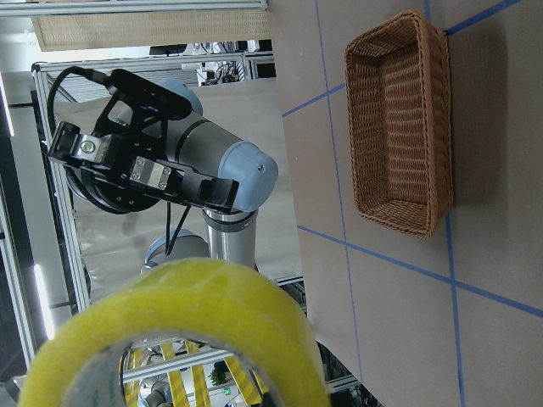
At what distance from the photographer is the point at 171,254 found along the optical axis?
613 millimetres

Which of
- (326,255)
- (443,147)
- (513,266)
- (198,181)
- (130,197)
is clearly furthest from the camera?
(326,255)

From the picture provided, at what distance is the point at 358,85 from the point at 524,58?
325 millimetres

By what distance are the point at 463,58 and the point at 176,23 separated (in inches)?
60.90

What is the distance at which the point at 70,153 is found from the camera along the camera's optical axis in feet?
1.066

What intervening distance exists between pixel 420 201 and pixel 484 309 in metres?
0.207

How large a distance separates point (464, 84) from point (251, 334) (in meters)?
0.580

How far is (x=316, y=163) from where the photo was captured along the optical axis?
1183mm

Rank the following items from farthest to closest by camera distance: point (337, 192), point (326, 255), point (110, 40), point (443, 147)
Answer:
point (110, 40) > point (326, 255) > point (337, 192) > point (443, 147)

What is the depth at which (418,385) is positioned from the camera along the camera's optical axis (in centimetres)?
83.9

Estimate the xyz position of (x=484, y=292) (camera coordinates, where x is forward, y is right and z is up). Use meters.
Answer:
(0.609, 0.332, -0.140)

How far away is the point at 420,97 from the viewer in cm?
66.1

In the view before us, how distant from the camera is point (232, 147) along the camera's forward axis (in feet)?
1.532

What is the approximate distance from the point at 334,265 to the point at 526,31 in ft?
2.697

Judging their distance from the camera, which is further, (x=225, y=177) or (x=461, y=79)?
(x=461, y=79)

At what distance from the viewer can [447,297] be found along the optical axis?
0.699 meters

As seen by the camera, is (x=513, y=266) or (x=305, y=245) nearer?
(x=513, y=266)

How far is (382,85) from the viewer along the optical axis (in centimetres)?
76.0

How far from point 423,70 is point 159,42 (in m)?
1.560

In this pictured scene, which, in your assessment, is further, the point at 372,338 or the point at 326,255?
the point at 326,255

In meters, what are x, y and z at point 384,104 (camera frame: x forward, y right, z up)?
(0.765, 0.221, 0.191)

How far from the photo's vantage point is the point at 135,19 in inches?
68.68

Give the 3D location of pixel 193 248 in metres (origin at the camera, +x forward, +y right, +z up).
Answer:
(0.630, -0.125, -0.075)
